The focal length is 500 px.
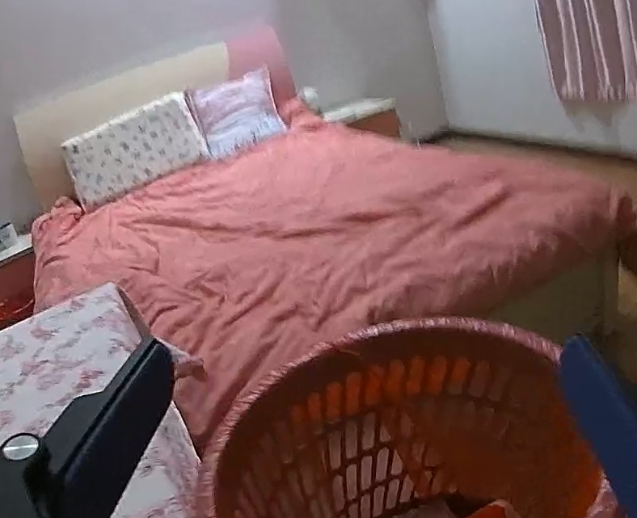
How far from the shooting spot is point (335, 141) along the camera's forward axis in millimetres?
2036

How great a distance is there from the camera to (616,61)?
6.260 ft

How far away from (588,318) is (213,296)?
932 millimetres

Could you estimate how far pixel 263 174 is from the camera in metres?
1.879

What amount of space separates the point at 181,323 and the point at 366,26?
2.382 meters

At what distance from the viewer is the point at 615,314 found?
121.2cm

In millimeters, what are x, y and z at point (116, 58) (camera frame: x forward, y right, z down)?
(2194, -1026, -954)

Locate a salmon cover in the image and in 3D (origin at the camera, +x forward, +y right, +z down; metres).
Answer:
(331,227), at (1.276, 0.034, -0.080)

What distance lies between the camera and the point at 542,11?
2.092 m

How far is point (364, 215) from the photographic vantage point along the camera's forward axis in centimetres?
128.6

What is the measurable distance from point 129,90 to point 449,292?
195.5 centimetres

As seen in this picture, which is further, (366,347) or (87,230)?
(87,230)

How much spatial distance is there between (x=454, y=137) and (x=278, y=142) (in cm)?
141.4

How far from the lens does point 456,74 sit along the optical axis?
2.945 metres

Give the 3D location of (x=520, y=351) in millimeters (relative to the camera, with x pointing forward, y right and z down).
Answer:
(348, 149, 71)

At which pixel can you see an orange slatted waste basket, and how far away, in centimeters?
(412, 494), 46.4 centimeters

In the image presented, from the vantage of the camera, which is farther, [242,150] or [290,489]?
[242,150]

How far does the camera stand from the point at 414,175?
143.2 centimetres
